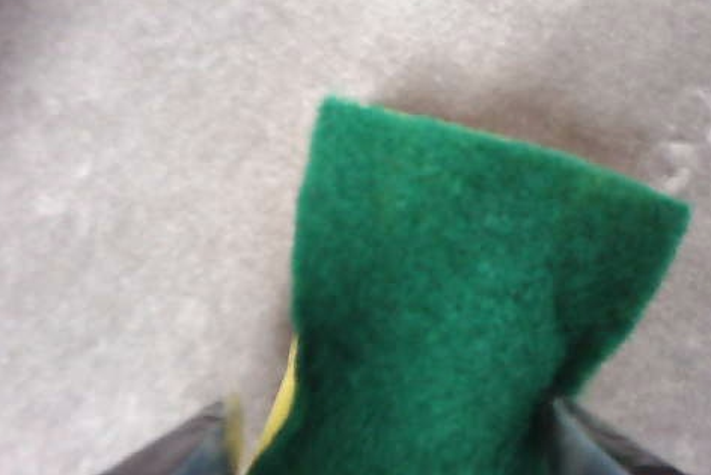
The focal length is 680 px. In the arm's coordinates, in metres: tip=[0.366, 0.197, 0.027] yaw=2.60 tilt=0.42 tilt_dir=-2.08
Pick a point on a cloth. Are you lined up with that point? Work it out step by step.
Cloth: at (460, 376)
Going straight down, the gripper lands at: (395, 412)
Offset right in the picture ≈ 0.011 m
Offset up in the picture ≈ 0.009 m
Picture right, in the arm's axes = (cos(yaw), sin(yaw)) = (cos(2.60), sin(2.60)) = (-0.857, 0.516)
Picture up, in the arm's axes = (-sin(yaw), cos(yaw)) = (-0.516, -0.857)
Move = offset right × picture right + offset up × picture up = 0.011 × (-0.857, 0.516) + 0.009 × (-0.516, -0.857) = (-0.014, -0.002) m
Target = tip + move = (0.366, 0.197) + (-0.014, -0.002) = (0.352, 0.195) m
Length of the move = √((-0.014)² + (-0.002)²) = 0.014 m
Lined up (within 0.02 m)? 0.014 < 0.02, so yes
